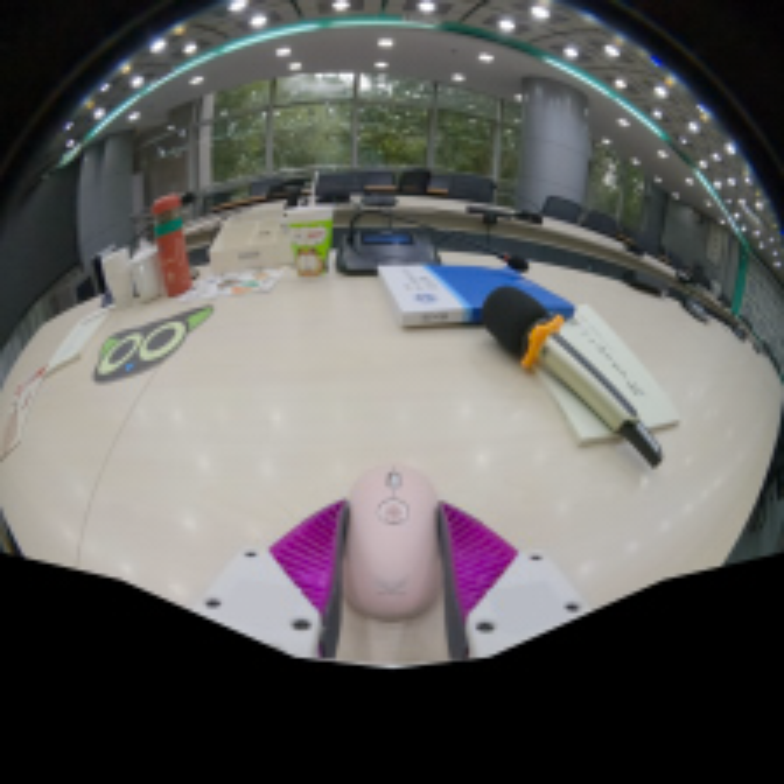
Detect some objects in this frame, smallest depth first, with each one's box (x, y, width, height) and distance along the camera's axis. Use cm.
1. black foam microphone: [483, 287, 179, 179], 31.1 cm
2. red bottle: [150, 192, 42, 106], 38.6 cm
3. white paper notebook: [536, 304, 143, 140], 40.4 cm
4. blue and white book: [378, 266, 196, 60], 41.0 cm
5. black chair: [399, 168, 31, 28], 232.1 cm
6. black chair: [448, 175, 49, 28], 247.8 cm
7. black chair: [542, 196, 39, 28], 257.0 cm
8. black chair: [581, 210, 39, 28], 280.3 cm
9. black chair: [248, 178, 36, 22], 321.9 cm
10. black chair: [203, 189, 31, 21], 332.2 cm
11. black chair: [427, 175, 25, 21], 346.1 cm

